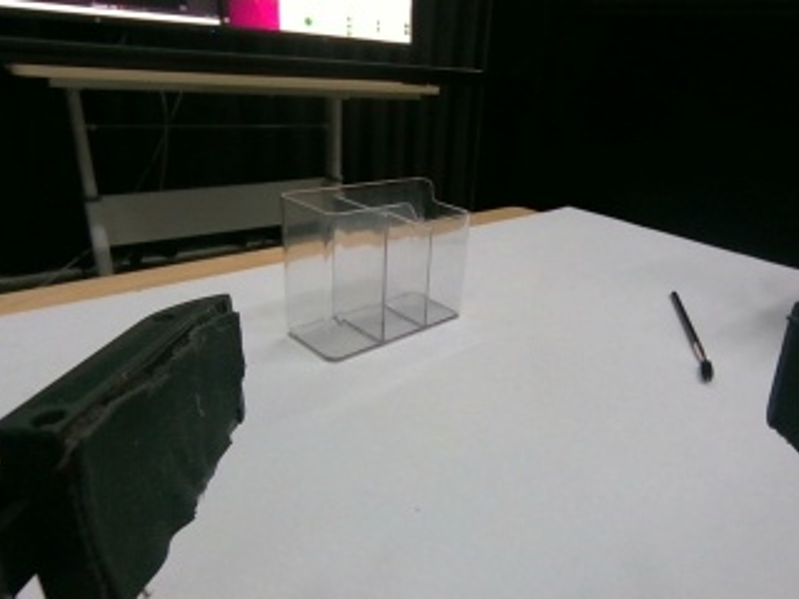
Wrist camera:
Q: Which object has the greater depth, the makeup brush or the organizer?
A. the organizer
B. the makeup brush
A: B
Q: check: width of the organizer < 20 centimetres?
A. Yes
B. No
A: A
